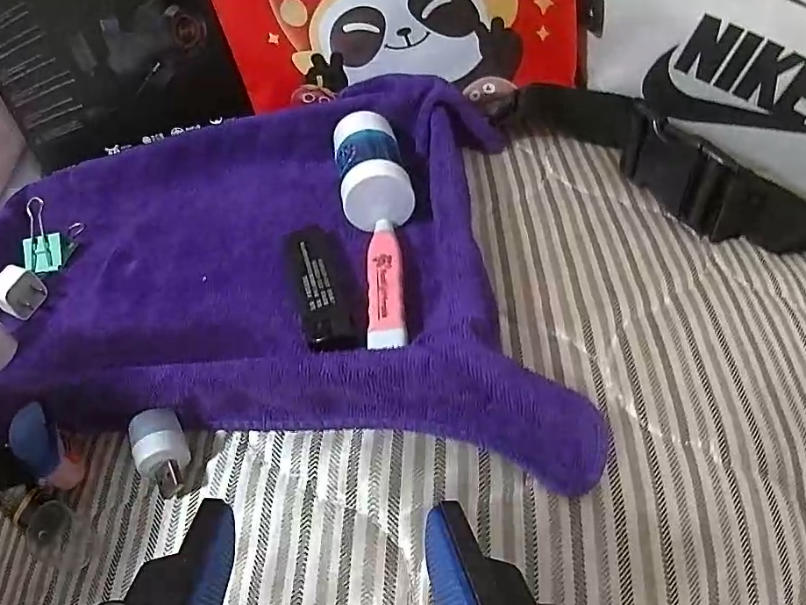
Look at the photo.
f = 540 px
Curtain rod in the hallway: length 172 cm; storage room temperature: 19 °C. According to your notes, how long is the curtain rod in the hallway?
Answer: 172 cm
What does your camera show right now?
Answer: A purple towel lies on a striped cloth with a white bottle, a pink marker and other small items on and around it, and a black buckled strap and printed packages behind.
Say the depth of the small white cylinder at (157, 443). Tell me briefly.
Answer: Maybe 8 inches.
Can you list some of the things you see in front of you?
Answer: Towel, white bottle, highlighter, binder clips, buckled strap
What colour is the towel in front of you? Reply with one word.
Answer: Purple
